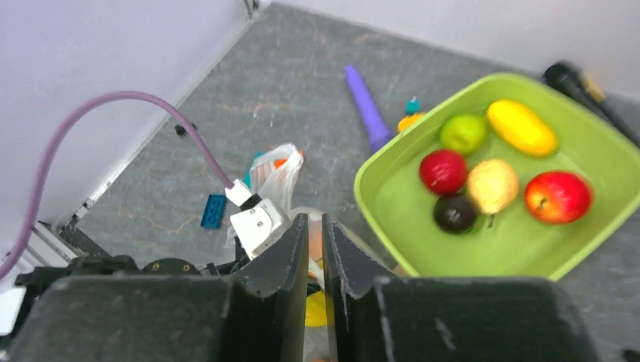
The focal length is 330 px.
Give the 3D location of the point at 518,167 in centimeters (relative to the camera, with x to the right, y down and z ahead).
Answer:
(33.0, -2.4, 53.4)

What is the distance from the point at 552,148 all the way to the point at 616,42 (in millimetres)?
194

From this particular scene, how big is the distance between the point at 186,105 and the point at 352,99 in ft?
1.224

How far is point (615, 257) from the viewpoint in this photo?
463mm

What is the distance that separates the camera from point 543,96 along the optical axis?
506 mm

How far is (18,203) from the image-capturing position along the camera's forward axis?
0.615 metres

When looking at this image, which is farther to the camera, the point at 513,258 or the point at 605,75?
the point at 605,75

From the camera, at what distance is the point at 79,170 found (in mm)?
685

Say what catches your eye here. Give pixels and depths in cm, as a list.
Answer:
- tray (528, 250): 48.2 cm

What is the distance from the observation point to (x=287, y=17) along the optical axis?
31.59 inches

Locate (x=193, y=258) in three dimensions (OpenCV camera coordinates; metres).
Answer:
(-0.219, 0.133, 0.569)

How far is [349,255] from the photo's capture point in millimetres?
93

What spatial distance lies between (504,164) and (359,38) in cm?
42.9

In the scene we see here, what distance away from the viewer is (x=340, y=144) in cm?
61.9

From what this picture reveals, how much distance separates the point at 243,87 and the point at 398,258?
0.508 meters

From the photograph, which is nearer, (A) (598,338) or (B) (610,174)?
(A) (598,338)

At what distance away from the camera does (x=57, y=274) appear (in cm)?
27.3

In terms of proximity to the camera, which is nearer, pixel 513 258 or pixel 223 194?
pixel 513 258
